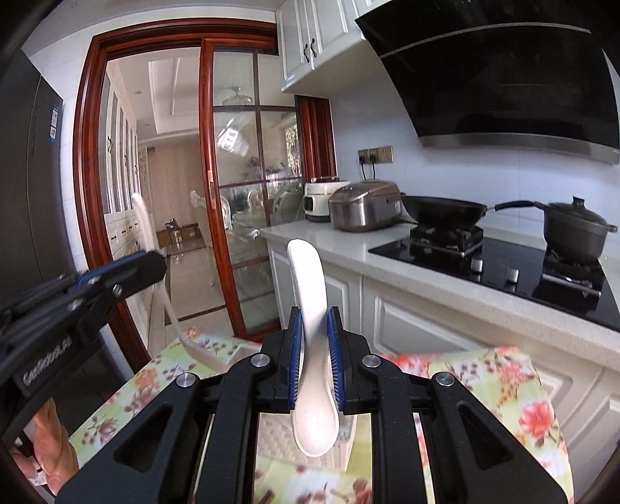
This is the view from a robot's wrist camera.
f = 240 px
depth of the white spoon at x=312, y=349
Report lengths in cm. A rough figure will do. Say it as you would aloud. -> twelve centimetres
depth of point x=198, y=248
Report lengths in cm. A rough figure will do. Say it as you would aloud. -> four hundred fifty-three centimetres
depth of point x=344, y=155
Report lengths in cm. A rough figure will do. Say it as you would aloud. -> one hundred forty-six centimetres
depth of point x=484, y=309
Report lengths in cm. A rough figure will do. Say it as you would aloud. -> thirty-eight centimetres
depth of point x=226, y=137
Report lengths in cm. A rough figure will do. Say it as you would aloud. -> one hundred twenty-six centimetres
depth of point x=166, y=80
Report lengths in cm. A rough figure will do. Say it as you would aloud. -> two hundred four centimetres
